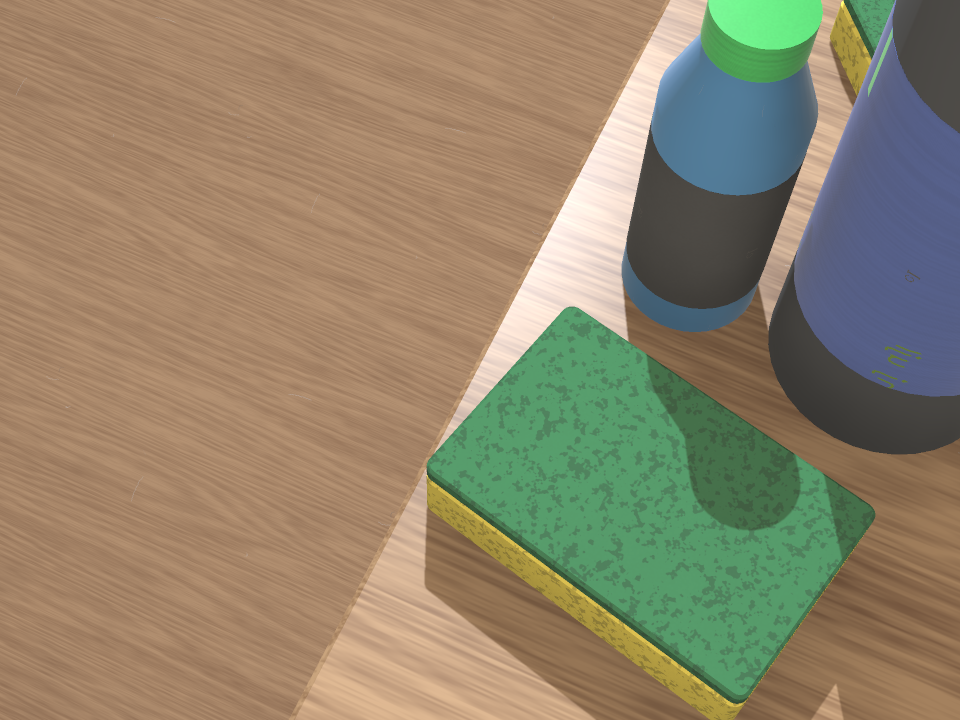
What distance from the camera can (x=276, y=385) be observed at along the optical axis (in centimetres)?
151.0

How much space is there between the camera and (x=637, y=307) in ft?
1.611

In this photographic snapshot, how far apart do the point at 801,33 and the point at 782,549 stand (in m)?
0.144

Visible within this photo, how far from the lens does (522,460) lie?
1.411 feet

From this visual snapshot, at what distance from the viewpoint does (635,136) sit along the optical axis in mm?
526

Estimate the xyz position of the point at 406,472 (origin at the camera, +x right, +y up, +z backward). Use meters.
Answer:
(-0.073, -0.112, -1.466)

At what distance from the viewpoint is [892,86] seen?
14.05 inches

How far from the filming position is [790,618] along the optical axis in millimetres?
409

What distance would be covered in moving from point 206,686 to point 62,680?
132 mm

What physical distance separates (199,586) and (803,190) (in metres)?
1.003

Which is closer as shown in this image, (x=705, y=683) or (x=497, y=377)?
(x=705, y=683)

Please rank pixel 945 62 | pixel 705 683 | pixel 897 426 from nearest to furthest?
pixel 945 62
pixel 705 683
pixel 897 426

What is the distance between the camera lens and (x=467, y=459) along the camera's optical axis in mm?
430

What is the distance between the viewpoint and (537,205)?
64.11 inches

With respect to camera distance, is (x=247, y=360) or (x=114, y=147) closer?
(x=247, y=360)

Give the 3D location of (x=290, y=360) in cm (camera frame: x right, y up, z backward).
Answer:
(-19.6, -0.1, -152.4)

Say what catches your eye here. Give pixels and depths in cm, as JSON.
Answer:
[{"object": "bottle", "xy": [721, 162], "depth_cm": 40.8}]

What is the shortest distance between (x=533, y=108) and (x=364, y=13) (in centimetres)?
24.3
